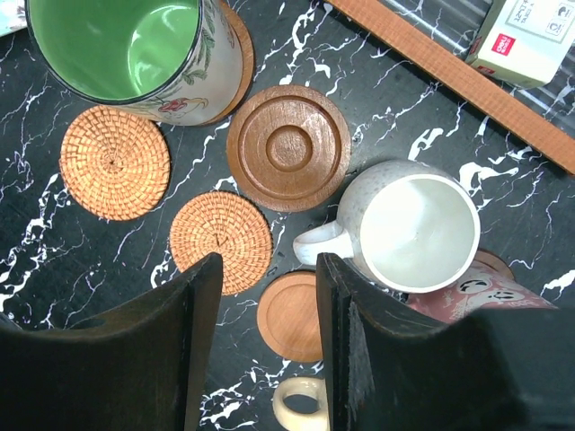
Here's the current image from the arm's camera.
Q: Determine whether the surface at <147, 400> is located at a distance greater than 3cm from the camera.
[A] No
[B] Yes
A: B
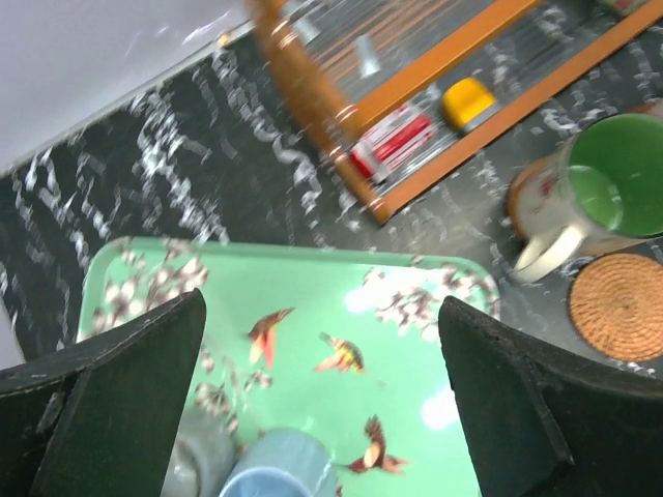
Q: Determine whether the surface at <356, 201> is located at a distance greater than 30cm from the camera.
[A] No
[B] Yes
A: B
